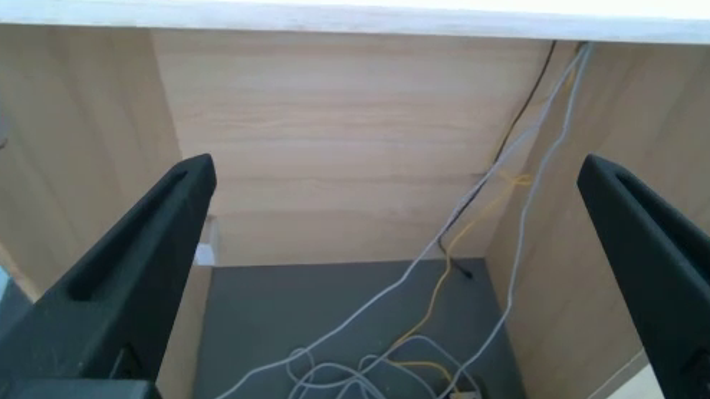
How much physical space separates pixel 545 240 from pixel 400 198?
1.080ft

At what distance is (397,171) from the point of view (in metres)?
1.048

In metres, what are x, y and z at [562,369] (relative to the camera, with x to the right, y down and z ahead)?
(0.412, 0.339, 0.949)

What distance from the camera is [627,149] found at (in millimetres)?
742

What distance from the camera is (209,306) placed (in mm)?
1176

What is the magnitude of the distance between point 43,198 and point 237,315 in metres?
0.740

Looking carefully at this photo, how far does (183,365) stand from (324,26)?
0.913m

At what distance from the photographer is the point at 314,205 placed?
43.90 inches

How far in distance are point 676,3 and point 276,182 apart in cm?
83.4

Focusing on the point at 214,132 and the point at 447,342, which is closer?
the point at 214,132

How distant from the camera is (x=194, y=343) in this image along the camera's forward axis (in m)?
1.088

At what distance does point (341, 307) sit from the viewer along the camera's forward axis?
3.905 feet

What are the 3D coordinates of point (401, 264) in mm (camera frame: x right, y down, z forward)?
(122, 175, 1271)

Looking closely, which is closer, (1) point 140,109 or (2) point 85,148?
(2) point 85,148

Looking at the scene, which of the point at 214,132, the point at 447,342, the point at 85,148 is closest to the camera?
the point at 85,148

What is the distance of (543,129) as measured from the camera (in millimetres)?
967

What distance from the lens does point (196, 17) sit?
27.8 cm

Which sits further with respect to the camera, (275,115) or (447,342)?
(447,342)

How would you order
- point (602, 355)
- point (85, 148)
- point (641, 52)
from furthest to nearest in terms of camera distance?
1. point (602, 355)
2. point (641, 52)
3. point (85, 148)

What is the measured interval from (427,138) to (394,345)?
500 millimetres

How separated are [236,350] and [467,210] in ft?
2.094

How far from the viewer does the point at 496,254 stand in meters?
1.232

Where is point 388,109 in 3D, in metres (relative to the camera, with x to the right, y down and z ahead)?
(0.064, -0.173, 0.922)
